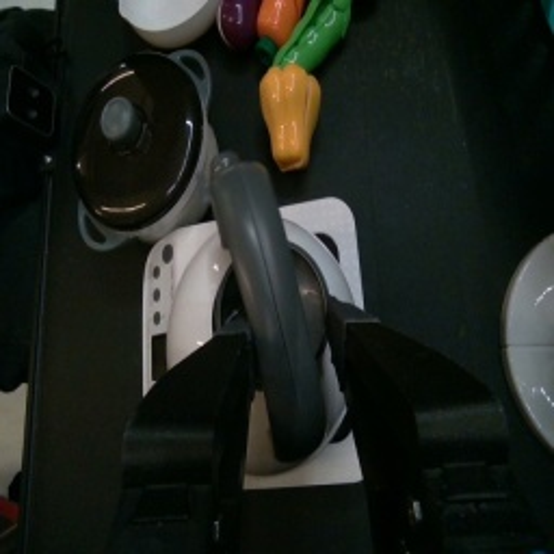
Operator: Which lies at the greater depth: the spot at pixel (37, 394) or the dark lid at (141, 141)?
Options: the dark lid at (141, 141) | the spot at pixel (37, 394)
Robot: the spot at pixel (37, 394)
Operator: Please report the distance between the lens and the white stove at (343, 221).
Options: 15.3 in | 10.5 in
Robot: 10.5 in
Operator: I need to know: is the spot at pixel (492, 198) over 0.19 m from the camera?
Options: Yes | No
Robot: Yes
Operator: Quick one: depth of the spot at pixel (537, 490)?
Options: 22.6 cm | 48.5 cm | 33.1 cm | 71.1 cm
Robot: 22.6 cm
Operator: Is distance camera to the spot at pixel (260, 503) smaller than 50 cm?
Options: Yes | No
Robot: Yes
